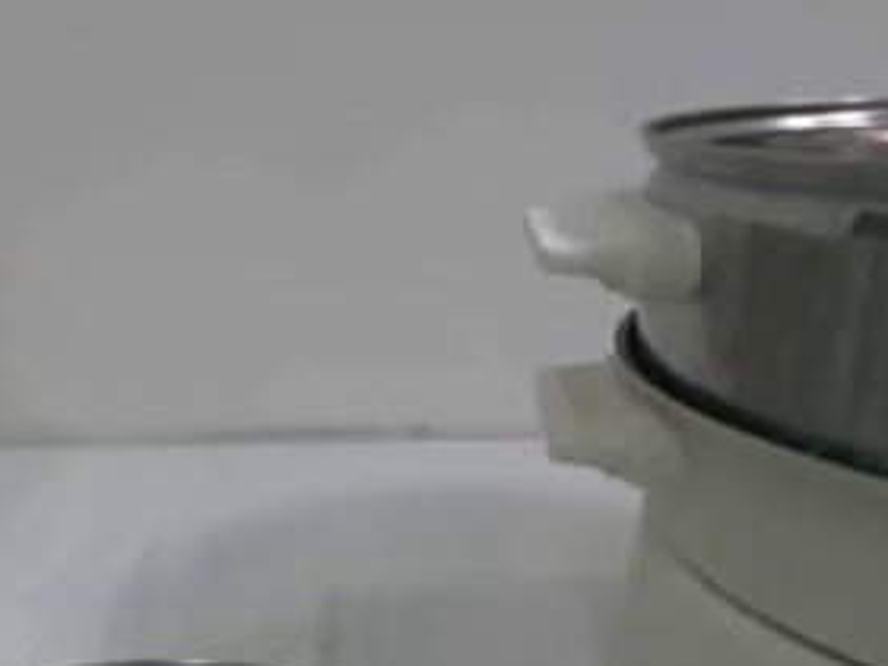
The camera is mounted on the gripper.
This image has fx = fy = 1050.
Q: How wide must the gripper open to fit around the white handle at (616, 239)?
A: 4.7 centimeters
